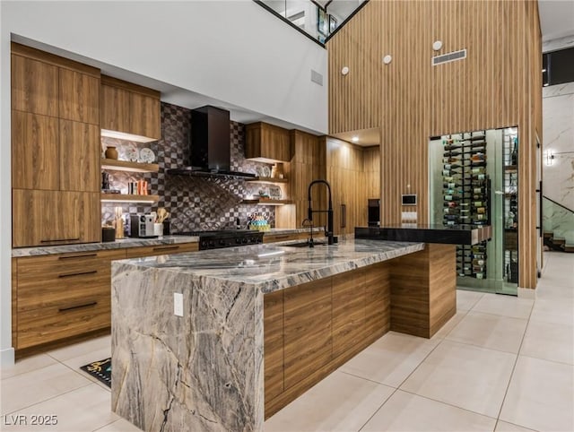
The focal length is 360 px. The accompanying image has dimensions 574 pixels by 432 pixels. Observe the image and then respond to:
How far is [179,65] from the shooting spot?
4.37 metres

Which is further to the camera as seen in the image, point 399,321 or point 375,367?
point 399,321

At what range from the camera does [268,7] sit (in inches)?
217

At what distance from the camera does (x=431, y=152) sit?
5.96m

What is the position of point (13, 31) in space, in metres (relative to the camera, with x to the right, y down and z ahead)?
(-2.27, -1.53, 2.99)

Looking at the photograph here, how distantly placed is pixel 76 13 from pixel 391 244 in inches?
141

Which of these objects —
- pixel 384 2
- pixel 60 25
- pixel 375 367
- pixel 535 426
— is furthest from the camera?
pixel 384 2

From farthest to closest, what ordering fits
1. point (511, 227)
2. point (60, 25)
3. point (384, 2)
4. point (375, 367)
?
point (384, 2), point (511, 227), point (60, 25), point (375, 367)

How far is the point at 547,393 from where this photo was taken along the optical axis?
93.3 inches

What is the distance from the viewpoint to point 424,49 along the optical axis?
19.5 ft

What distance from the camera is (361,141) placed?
25.5 ft

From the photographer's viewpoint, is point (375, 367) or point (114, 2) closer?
point (375, 367)

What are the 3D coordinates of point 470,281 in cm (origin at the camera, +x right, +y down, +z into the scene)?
(282, 101, 553)

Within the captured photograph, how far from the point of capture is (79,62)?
140 inches

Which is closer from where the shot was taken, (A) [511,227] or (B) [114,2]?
(B) [114,2]

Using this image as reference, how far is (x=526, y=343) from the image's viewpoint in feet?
10.8

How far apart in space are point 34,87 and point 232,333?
121 inches

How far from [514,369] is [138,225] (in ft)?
13.0

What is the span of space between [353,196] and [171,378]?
262 inches

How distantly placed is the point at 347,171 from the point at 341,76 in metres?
1.97

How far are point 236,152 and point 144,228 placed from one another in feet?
7.86

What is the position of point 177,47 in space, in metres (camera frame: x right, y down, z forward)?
(-1.32, -2.03, 4.32)

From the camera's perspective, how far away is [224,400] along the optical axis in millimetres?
1634
